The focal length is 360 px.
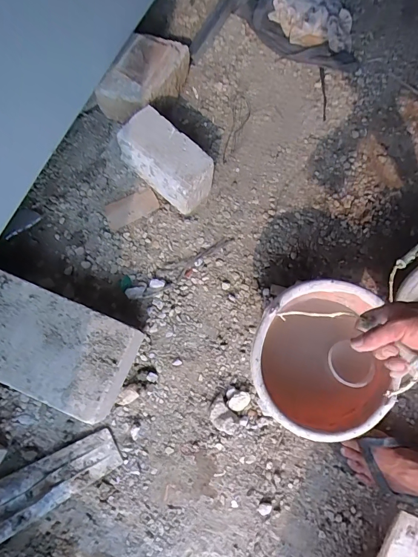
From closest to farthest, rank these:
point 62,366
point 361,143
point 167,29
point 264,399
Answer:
point 264,399, point 62,366, point 361,143, point 167,29

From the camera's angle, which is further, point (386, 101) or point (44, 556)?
point (386, 101)

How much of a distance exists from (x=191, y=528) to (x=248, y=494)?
0.133 meters

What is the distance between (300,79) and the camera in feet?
3.255

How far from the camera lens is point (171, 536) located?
73.2cm

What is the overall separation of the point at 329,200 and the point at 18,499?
948 millimetres

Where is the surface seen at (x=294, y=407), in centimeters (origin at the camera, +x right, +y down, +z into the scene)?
(16.6, 25.0, 69.5)

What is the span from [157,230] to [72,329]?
1.026 feet

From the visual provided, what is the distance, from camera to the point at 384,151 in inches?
37.41

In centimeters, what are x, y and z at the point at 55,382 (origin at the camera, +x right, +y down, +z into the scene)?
(-29.7, 20.1, 69.6)

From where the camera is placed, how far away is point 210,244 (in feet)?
2.909

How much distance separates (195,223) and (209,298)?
190mm

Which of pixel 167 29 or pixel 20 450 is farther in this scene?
pixel 167 29

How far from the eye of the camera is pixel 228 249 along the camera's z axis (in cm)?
88.5

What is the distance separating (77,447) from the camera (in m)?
0.760

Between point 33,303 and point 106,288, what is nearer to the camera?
point 33,303

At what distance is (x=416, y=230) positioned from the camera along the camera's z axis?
895 mm

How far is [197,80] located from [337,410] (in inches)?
34.78

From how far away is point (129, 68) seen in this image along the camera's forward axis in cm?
85.0

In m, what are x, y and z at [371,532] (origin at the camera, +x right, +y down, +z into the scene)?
(0.333, 0.523, 0.739)

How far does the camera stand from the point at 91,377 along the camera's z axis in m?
0.696

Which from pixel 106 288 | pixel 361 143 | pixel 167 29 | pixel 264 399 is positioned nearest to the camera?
pixel 264 399

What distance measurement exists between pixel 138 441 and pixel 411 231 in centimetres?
81.5
